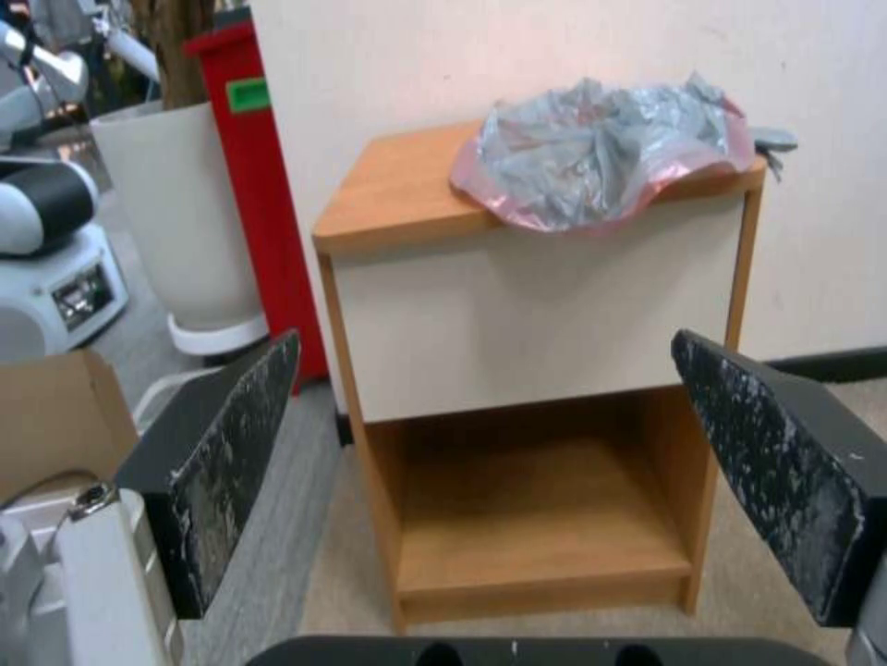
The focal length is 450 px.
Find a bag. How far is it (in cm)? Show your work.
Position in the image: (601, 149)
Endpoints: (465, 192), (736, 107)
Size in pixels = √((736 − 465)² + (192 − 107)²) = 284 px
Real size ≈ 25.7 cm
Distance from the camera = focal length × real size / size in pixels = 450 × 25.7 / 284 = 40.7 cm
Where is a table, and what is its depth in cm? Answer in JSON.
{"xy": [407, 185], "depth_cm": 46.5}
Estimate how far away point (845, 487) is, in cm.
6.9
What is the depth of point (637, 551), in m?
0.567
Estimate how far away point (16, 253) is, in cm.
125.0
